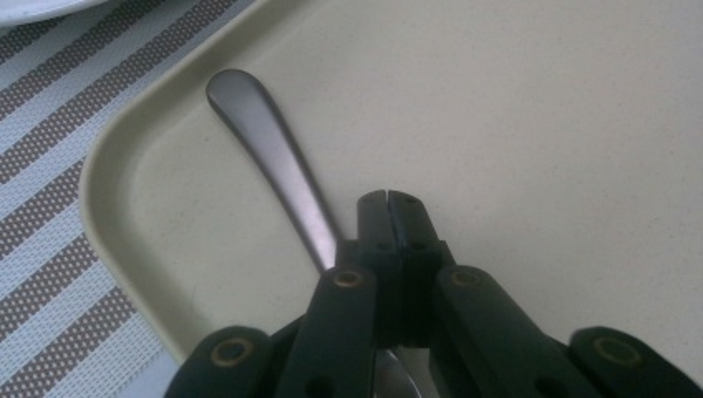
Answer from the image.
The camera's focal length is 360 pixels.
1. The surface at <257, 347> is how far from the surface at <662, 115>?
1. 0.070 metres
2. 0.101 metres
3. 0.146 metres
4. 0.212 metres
3.
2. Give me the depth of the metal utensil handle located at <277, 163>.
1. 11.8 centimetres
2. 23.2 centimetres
1.
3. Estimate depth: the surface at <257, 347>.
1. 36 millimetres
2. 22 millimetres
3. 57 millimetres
3.
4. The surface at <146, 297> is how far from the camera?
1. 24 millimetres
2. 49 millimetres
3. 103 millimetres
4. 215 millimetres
3.
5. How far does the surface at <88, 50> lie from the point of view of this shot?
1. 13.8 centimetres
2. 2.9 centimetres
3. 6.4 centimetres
1.
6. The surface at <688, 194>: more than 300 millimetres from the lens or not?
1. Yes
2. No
2.
